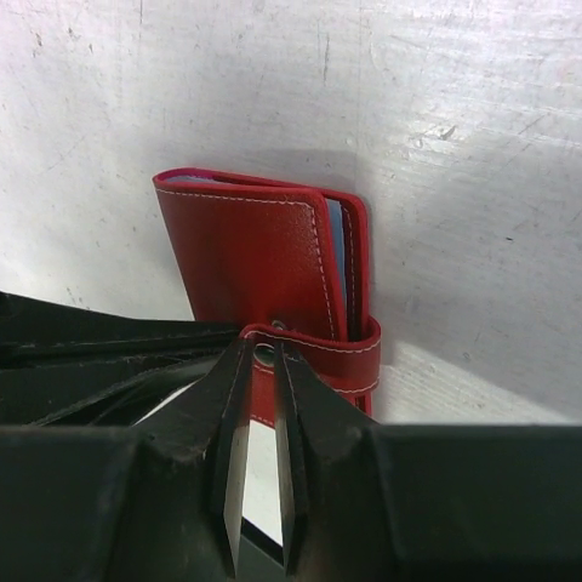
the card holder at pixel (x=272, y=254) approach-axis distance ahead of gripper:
0.7 inches
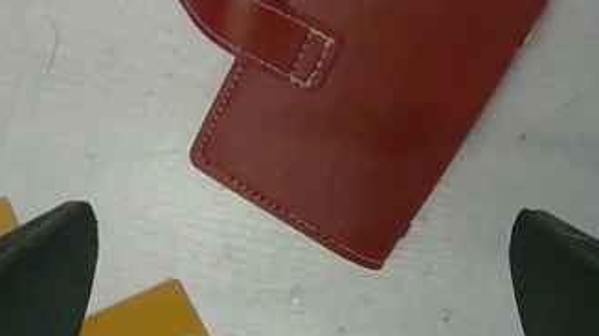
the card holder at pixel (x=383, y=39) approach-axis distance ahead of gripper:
3.1 inches
